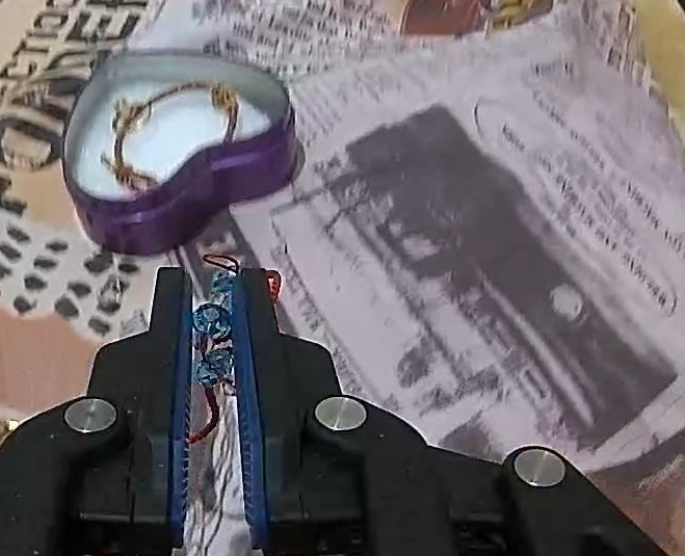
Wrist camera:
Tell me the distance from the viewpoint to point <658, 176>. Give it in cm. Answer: 27.4
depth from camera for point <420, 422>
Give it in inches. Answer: 7.8
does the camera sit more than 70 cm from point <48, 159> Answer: no
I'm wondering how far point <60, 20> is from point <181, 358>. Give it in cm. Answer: 32.1
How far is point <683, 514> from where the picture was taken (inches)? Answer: 7.0
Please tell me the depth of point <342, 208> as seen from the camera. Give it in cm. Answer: 26.0
